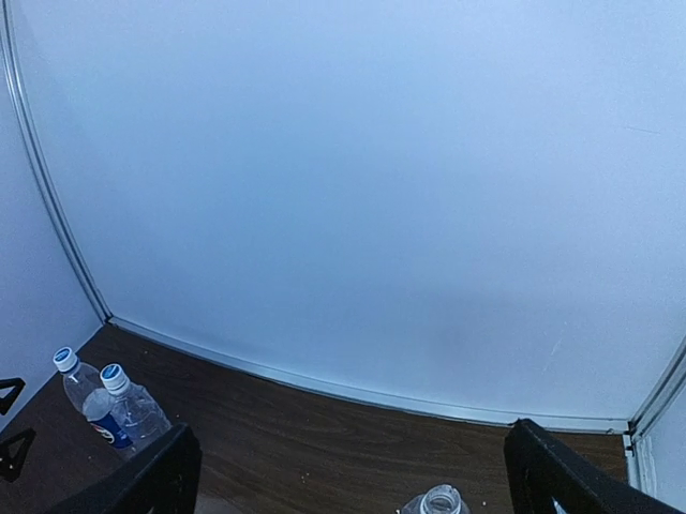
Left or right of the claw is the bottle located at <136, 412>? Reply in plain English. -> Left, as far as I can tell.
How far apart are the jaw tips and the cap located at <115, 380>? Reply in plain English. -> Around 38.3 cm to the cap located at <115, 380>.
Forward gap along the tool axis between gripper tips and the bottle located at <136, 412>? Reply in plain English. -> Roughly 19.3 cm ahead of the tips.
